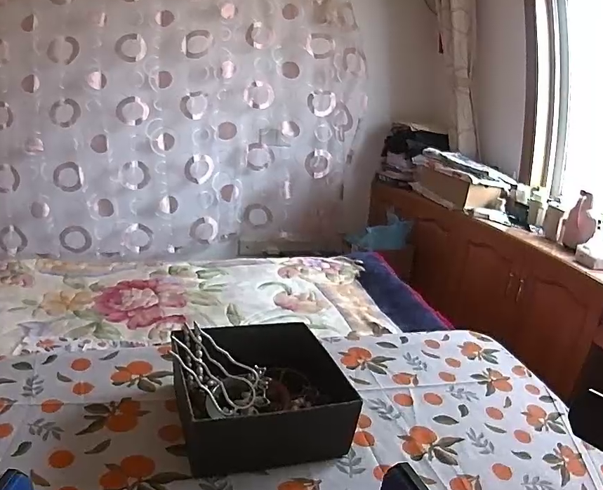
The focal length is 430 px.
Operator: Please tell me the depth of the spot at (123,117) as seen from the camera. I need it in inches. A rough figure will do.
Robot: 75 inches
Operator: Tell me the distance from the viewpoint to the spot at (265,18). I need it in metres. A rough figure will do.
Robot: 2.00 metres
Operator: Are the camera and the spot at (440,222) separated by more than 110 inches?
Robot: no
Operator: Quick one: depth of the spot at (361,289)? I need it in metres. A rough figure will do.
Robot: 1.42 metres
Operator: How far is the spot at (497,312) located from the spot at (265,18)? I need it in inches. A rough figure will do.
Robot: 67 inches
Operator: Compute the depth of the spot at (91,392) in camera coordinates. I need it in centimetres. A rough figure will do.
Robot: 35 centimetres
